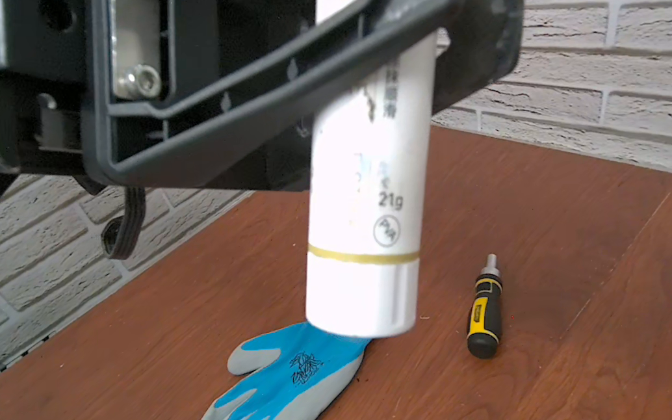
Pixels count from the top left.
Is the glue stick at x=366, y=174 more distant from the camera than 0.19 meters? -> No
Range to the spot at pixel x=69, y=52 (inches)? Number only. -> 4.0
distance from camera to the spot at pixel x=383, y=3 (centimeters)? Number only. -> 7.4
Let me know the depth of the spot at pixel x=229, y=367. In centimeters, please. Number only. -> 44.1
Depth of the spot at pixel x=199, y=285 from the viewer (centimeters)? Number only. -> 58.3
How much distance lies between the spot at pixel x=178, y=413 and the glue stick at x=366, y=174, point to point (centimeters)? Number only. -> 42.7
